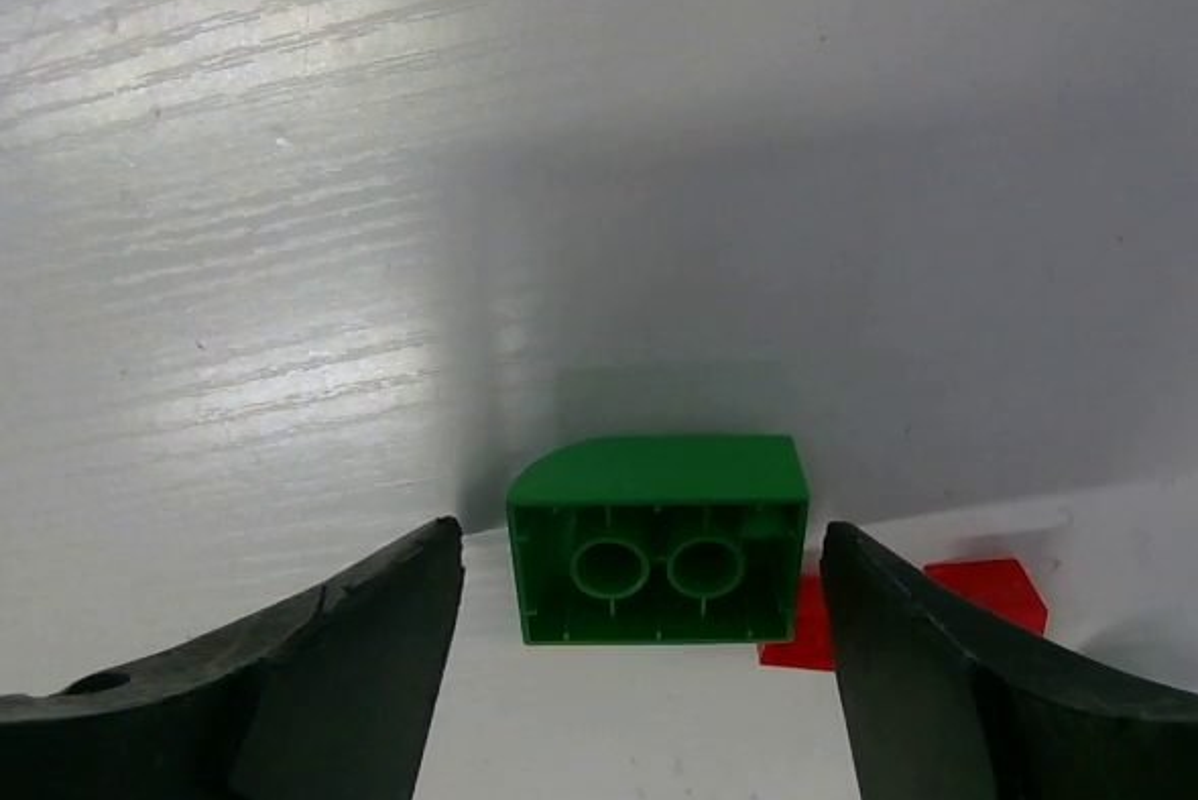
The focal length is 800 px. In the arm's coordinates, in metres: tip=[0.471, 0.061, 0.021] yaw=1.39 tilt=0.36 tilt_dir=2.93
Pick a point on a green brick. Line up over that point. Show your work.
Green brick: pixel (653, 542)
Going straight down, the gripper lands at: (638, 540)
Offset right in the image ≈ 0.003 m
Offset up in the image ≈ 0.011 m
Image right, in the arm's axes = (cos(yaw), sin(yaw)) = (cos(1.39), sin(1.39)) = (0.180, 0.984)
Image up, in the arm's axes = (-sin(yaw), cos(yaw)) = (-0.984, 0.180)
Move = offset right × image right + offset up × image up = 0.003 × (0.180, 0.984) + 0.011 × (-0.984, 0.180) = (-0.010, 0.005) m
Goal = tip + move = (0.471, 0.061) + (-0.010, 0.005) = (0.461, 0.066) m
Distance to move = √((-0.010)² + 0.005²) = 0.011 m
Lined up to begin with (within 0.02 m)? 0.011 < 0.02, so yes
